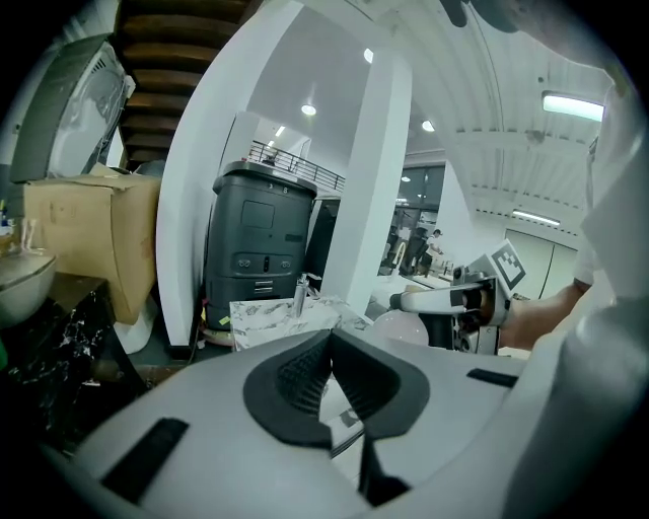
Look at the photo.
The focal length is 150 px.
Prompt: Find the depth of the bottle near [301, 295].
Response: Approximately 52.1 centimeters.

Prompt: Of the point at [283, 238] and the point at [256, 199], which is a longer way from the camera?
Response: Probably the point at [283, 238].

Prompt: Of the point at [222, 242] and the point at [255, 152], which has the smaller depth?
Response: It's the point at [222, 242].

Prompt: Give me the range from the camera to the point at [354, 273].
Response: It's 76.4 centimeters away.

